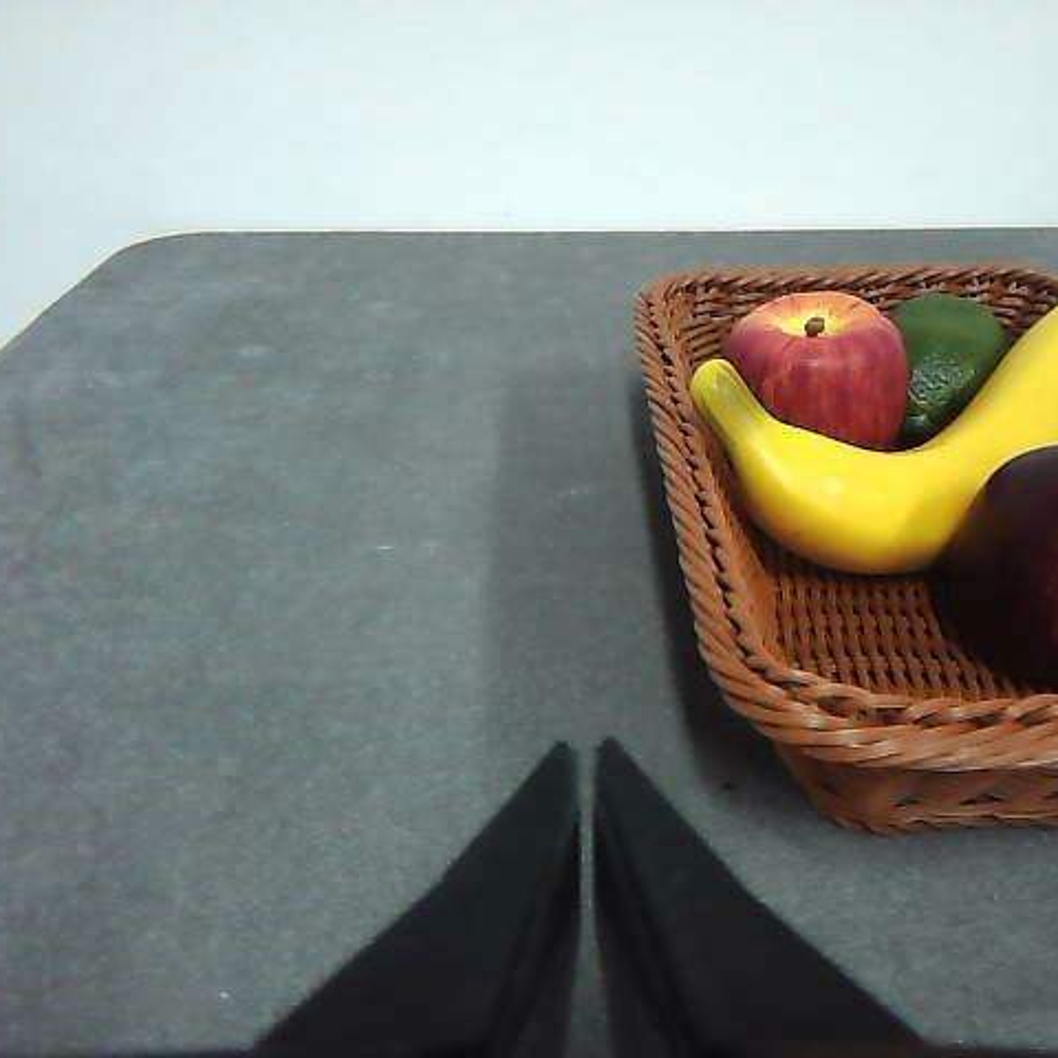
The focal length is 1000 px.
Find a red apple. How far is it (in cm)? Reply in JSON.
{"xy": [823, 358], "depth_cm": 33.8}
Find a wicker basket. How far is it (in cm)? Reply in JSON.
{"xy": [895, 728], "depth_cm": 20.8}
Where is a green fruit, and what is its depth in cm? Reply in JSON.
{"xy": [955, 340], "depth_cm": 38.3}
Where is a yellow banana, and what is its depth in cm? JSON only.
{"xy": [843, 505], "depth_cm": 30.6}
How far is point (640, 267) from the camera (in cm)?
63.7
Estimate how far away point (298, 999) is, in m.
0.22
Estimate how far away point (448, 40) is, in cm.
62.5
